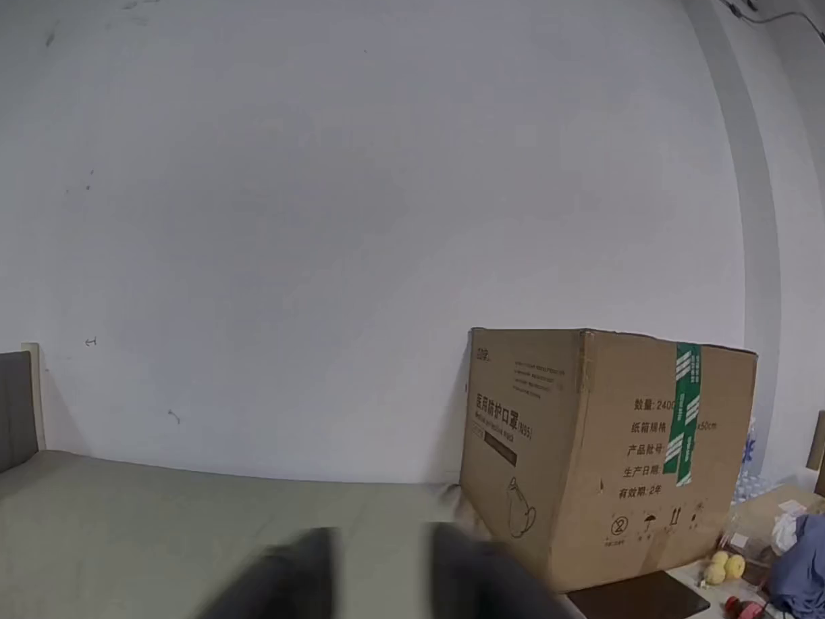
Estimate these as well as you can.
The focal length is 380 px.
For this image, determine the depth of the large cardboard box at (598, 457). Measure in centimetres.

Around 57.7 cm.

